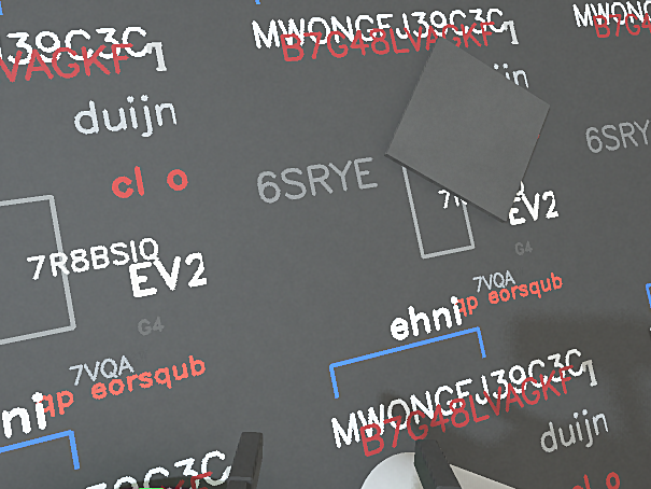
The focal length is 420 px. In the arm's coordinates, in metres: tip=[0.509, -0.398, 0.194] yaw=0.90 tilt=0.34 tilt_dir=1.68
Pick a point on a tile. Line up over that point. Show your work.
Tile: at (468, 130)
Going straight down, the gripper lands at: (277, 381)
Gap right in the picture ≈ 0.113 m
Gap up in the picture ≈ 0.151 m
Picture right, in the arm's axes = (cos(yaw), sin(yaw)) = (cos(0.90), sin(0.90)) = (0.622, 0.783)
Picture up, in the arm's axes = (-sin(yaw), cos(yaw)) = (-0.783, 0.622)
Move = gap right × picture right + gap up × picture up = 0.113 × (0.622, 0.783) + 0.151 × (-0.783, 0.622) = (-0.048, 0.182) m
New position = tip + move = (0.509, -0.398) + (-0.048, 0.182) = (0.461, -0.216) m
Length of the move = √((-0.048)² + 0.182²) = 0.188 m
Already lined up (within 0.02 m)? 0.188 ≥ 0.02, so no
